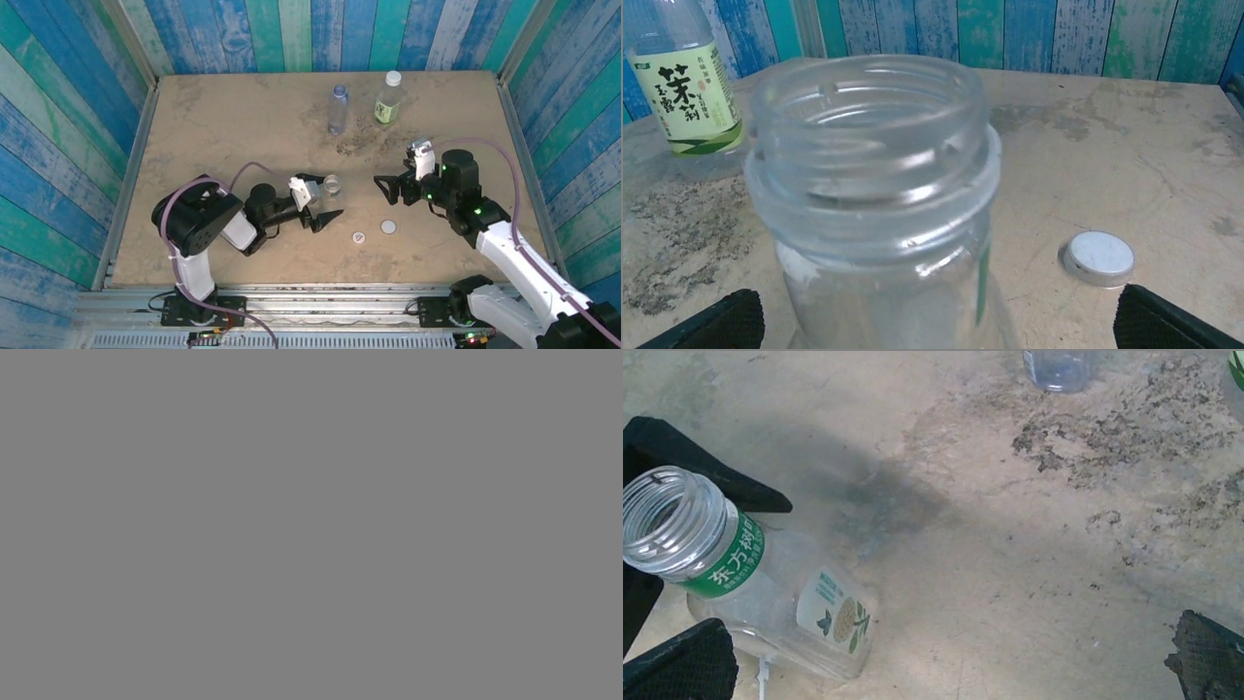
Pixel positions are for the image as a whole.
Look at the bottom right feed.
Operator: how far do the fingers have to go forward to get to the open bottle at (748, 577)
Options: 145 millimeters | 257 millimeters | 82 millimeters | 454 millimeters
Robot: 82 millimeters
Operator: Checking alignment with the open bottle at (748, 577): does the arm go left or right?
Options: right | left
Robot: left
